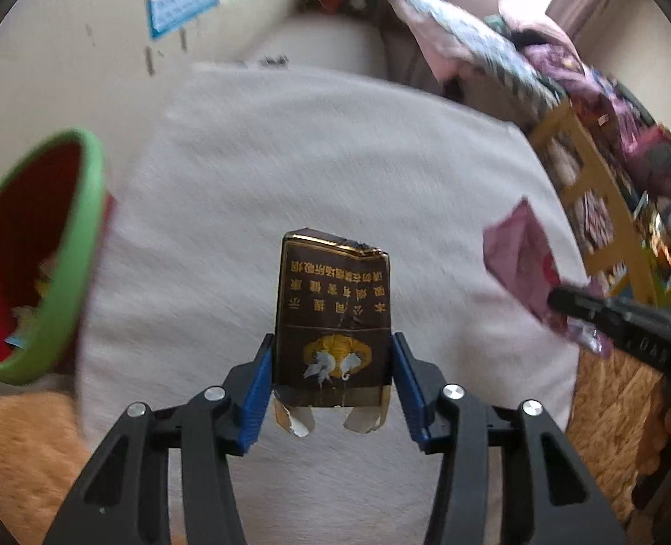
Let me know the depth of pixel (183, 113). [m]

Roughly 0.217 meters.

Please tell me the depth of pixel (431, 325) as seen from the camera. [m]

Roughly 0.188 meters.

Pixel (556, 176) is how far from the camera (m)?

Roughly 0.465 meters.

